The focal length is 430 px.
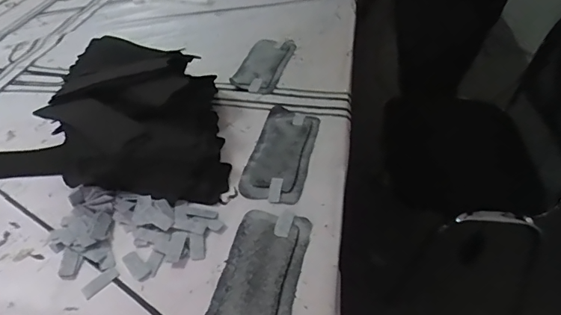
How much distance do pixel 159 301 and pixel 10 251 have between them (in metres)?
0.23

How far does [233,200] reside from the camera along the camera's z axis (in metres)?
0.67

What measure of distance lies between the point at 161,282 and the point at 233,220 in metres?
0.14

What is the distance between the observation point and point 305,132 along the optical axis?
2.640 feet

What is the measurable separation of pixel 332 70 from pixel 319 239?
0.55 m

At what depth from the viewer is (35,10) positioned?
1.27 metres

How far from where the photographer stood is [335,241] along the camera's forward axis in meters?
0.61

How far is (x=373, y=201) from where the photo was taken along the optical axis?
4.978ft

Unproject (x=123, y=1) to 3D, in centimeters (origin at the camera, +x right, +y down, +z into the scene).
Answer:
(-47.0, -47.0, 130.0)

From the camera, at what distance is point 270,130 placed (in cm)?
80.7

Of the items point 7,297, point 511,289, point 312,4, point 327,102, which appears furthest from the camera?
point 511,289

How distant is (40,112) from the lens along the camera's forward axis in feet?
2.31

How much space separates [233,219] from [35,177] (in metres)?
0.34

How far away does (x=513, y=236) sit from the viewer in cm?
137.5

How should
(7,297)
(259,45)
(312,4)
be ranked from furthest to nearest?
1. (312,4)
2. (259,45)
3. (7,297)

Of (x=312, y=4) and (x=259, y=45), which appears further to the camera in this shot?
(x=312, y=4)

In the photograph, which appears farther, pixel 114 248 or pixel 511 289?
pixel 511 289

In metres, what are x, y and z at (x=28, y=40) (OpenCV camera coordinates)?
(-0.639, -0.297, 1.100)

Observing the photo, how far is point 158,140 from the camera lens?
0.67 m

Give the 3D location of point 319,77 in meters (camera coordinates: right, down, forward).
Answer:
(0.088, -0.184, 0.992)

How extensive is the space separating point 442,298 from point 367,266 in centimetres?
27.7

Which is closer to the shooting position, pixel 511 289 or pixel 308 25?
pixel 308 25

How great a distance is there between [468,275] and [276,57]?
102.3 cm
